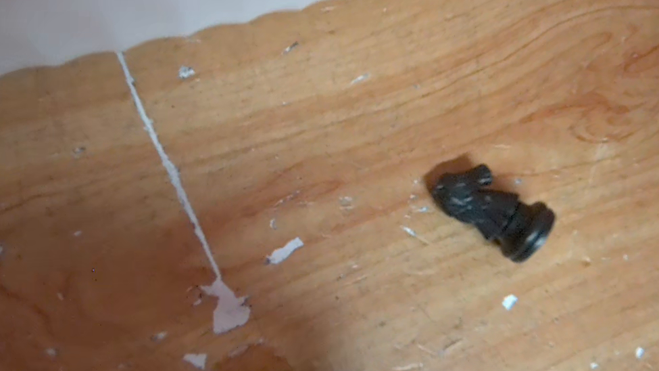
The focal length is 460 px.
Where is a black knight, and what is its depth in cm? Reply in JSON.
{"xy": [493, 215], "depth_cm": 12.7}
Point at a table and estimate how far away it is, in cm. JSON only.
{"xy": [641, 29], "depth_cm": 15.6}
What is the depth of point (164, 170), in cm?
12.0
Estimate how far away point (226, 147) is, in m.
0.124
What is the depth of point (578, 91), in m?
0.148
